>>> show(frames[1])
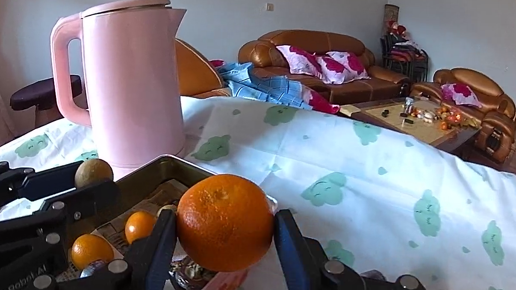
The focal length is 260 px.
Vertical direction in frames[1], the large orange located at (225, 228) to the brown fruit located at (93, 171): up.
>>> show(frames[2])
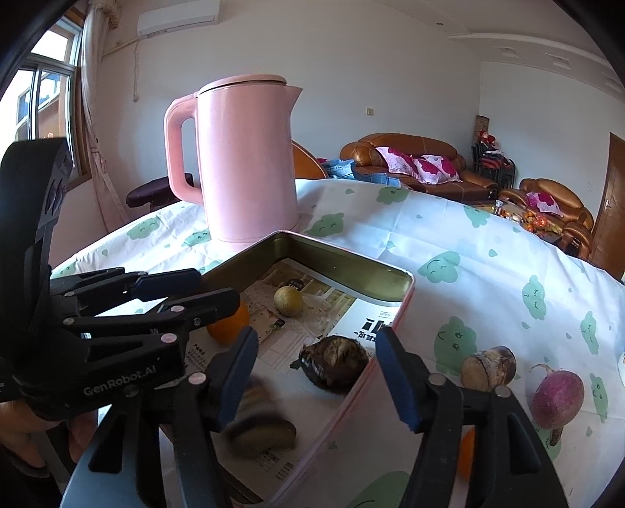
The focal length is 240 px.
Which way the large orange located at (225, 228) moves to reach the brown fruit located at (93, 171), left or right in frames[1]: left.
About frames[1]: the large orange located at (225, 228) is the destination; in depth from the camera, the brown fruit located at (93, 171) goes closer
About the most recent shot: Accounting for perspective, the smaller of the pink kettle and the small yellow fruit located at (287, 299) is the small yellow fruit.
